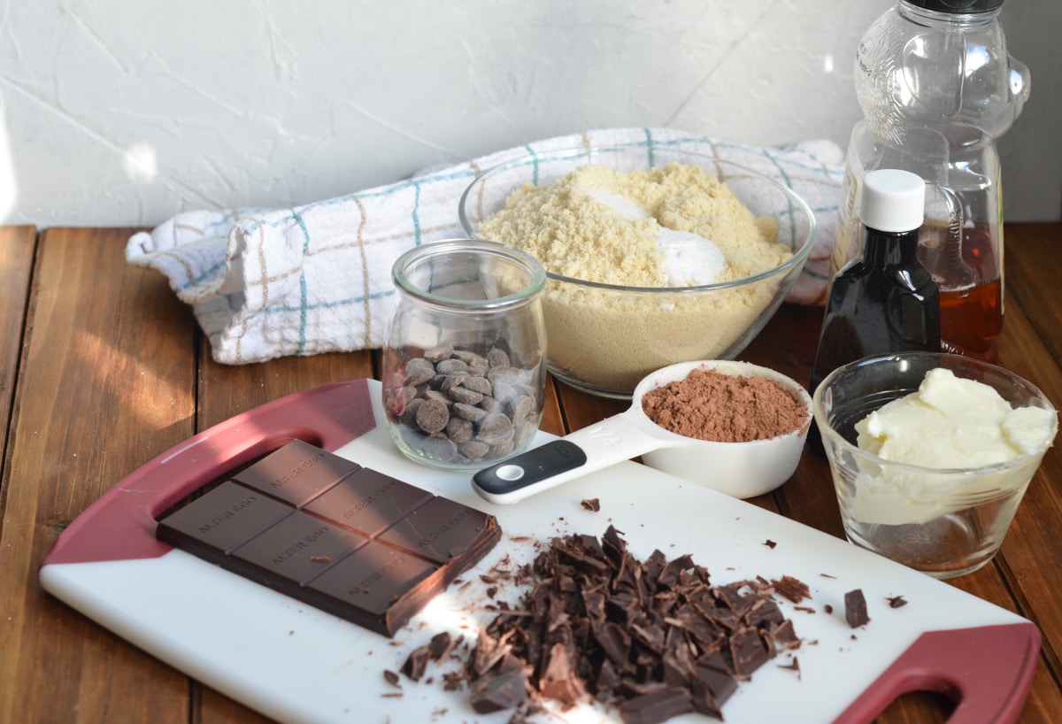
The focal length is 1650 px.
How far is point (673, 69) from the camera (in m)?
1.106
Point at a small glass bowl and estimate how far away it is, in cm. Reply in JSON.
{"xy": [649, 314], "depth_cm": 90.0}
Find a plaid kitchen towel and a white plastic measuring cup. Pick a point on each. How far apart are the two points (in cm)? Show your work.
Plaid kitchen towel: pixel (370, 229), depth: about 100.0 cm
White plastic measuring cup: pixel (657, 449), depth: about 85.9 cm
Difference across the image: about 20.5 cm
Depth difference = 100.0 - 85.9 = 14.1 cm
Total distance = sqrt(difference across the image^2 + depth difference^2) = sqrt(20.5^2 + 14.1^2) = 24.9 cm
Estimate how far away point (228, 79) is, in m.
1.068
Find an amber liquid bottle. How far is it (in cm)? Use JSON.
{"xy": [881, 283], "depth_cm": 85.0}
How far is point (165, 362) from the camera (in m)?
0.983
